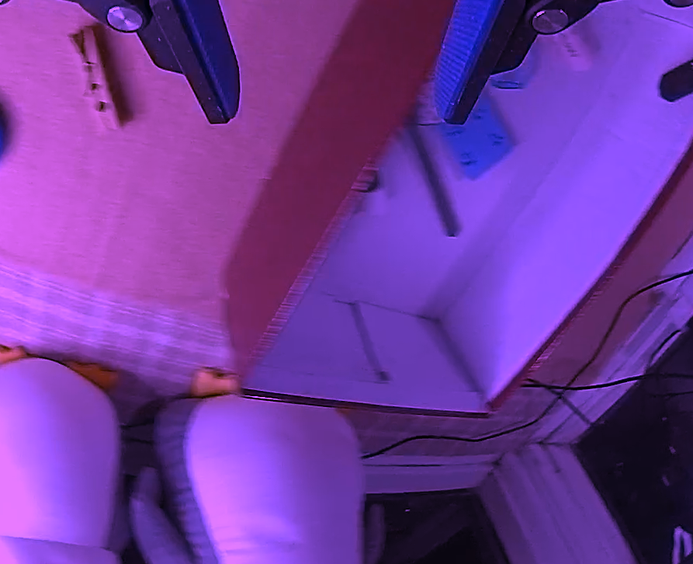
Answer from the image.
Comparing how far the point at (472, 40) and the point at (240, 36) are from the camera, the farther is the point at (240, 36).
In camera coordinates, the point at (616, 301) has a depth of 473 mm.
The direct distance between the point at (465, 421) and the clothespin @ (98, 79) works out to 504 mm.
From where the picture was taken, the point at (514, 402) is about 542 mm away.
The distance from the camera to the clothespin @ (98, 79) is 201 mm.
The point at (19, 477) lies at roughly 238 mm from the camera.
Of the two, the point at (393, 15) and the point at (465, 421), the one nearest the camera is the point at (393, 15).
